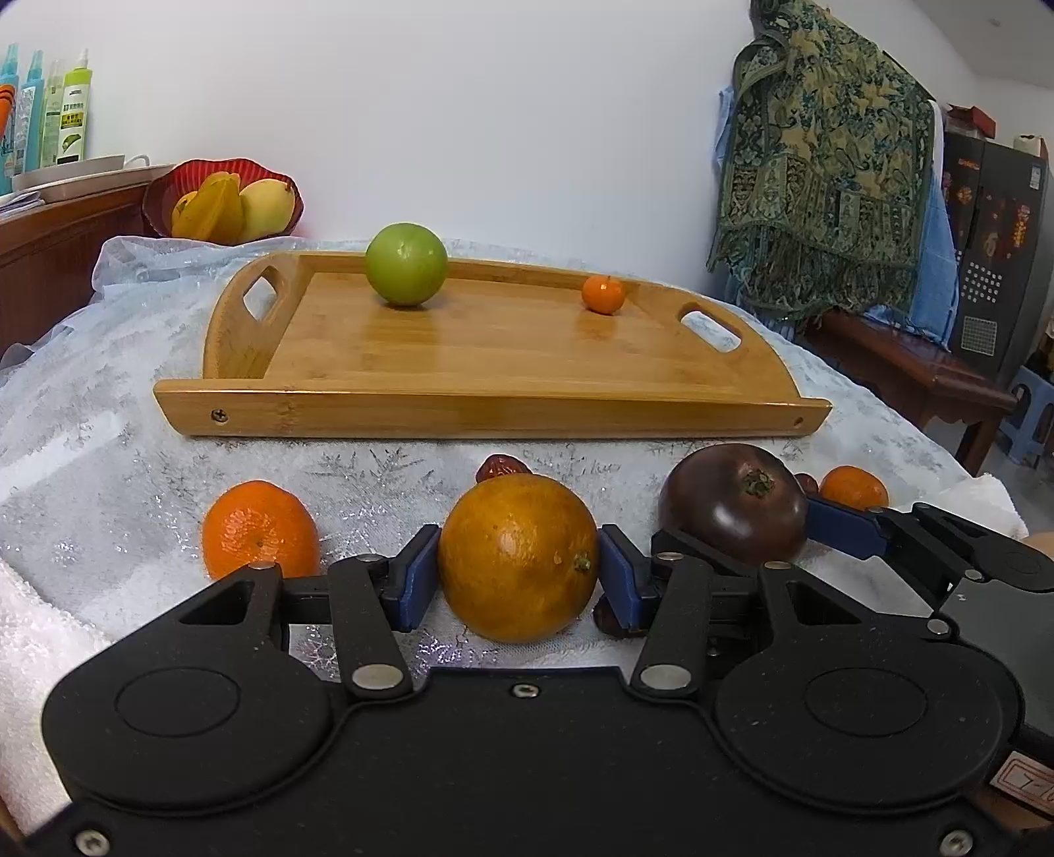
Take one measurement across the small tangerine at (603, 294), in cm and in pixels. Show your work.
True span ≈ 3.8 cm
Opposite edges: (582, 286), (622, 303)
Span in the image = √((622 - 582)² + (303 - 286)²) = 43 px
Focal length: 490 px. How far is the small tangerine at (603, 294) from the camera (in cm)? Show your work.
Distance = focal length × true span / span in the image = 490 × 3.8 / 43 = 43.3 cm
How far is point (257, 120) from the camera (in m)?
0.567
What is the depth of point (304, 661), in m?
0.124
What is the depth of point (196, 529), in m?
0.153
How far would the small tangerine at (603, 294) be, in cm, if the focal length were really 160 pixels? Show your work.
Distance = focal length × true span / span in the image = 160 × 3.8 / 43 = 14.1 cm
